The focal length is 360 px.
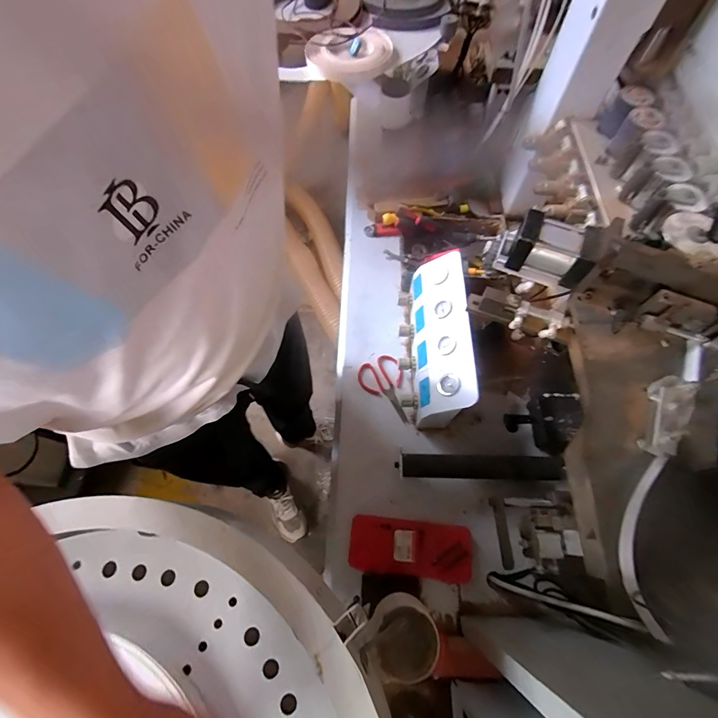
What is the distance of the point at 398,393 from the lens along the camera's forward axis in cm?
87.5

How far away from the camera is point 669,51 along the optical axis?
720 mm

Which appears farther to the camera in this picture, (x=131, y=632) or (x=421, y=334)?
(x=421, y=334)

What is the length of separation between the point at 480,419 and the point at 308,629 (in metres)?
0.584

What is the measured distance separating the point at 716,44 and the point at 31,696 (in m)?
1.254

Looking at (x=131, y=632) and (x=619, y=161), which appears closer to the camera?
(x=131, y=632)

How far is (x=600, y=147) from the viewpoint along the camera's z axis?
0.783m

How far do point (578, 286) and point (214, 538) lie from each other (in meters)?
0.651

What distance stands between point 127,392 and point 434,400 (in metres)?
0.558

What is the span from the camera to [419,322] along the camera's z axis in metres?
0.840

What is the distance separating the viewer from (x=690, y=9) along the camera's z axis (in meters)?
0.665

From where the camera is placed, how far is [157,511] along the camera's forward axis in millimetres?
414

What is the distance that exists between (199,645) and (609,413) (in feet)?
1.976

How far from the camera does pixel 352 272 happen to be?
1054mm

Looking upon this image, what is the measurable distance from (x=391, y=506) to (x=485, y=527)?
0.194 m

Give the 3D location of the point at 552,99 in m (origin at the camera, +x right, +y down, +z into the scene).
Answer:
(0.449, -0.601, 0.845)

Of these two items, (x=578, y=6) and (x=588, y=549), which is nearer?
(x=588, y=549)

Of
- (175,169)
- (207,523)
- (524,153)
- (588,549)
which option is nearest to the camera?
(175,169)

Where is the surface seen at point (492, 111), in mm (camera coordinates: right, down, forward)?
(375, -693, 1024)

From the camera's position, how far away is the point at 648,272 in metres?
0.549

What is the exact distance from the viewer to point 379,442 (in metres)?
0.818

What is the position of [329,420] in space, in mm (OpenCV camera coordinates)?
(-107, 223, 1333)

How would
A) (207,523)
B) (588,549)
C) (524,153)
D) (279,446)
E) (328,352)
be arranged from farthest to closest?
(328,352), (279,446), (524,153), (588,549), (207,523)
